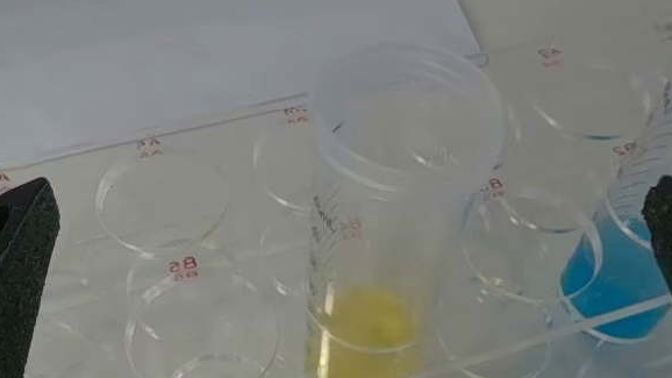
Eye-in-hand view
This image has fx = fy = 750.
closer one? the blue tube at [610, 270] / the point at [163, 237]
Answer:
blue tube at [610, 270]
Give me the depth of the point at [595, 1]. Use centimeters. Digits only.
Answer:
34.1
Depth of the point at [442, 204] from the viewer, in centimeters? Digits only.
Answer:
12.5
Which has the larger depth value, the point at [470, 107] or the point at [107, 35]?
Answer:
point at [107, 35]
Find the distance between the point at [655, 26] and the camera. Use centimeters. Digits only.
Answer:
33.3
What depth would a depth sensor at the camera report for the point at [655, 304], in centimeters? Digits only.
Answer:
18.4
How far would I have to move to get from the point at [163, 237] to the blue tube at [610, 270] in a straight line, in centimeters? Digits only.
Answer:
14.1
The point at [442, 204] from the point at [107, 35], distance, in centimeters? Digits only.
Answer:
22.3
